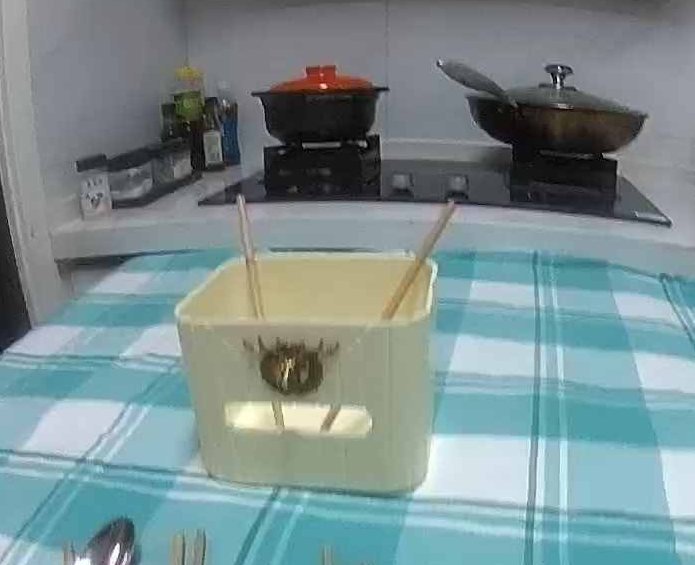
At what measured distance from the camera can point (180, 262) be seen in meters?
0.886

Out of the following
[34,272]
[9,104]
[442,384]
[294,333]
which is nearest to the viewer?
[294,333]

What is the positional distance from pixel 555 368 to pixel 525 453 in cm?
14.2

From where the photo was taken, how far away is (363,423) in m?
0.372

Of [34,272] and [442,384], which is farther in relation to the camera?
[34,272]

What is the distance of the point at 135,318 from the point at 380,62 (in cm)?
86.9

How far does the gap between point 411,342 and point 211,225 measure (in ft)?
2.004

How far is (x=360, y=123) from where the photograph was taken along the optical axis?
43.22 inches

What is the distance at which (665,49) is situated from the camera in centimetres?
115.0

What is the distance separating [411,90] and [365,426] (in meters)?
1.099

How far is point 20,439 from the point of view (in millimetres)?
475

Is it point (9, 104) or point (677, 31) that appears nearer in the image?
point (9, 104)

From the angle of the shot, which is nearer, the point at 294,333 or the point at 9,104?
the point at 294,333

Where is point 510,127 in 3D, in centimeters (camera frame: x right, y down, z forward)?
(25.4, -26.4, 96.6)

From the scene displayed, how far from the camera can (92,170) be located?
985mm

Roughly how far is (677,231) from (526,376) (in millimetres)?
465

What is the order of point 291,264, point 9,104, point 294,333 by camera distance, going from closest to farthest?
point 294,333 → point 291,264 → point 9,104

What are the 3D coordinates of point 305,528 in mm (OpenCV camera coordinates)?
(-28, 149, 354)

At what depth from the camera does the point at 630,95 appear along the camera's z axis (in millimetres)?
1206

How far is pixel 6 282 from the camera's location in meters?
0.941

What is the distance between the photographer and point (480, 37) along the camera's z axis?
4.104 ft

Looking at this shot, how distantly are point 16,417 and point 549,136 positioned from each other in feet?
2.735

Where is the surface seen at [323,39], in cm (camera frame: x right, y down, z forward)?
(-6.6, -56.1, 132.9)
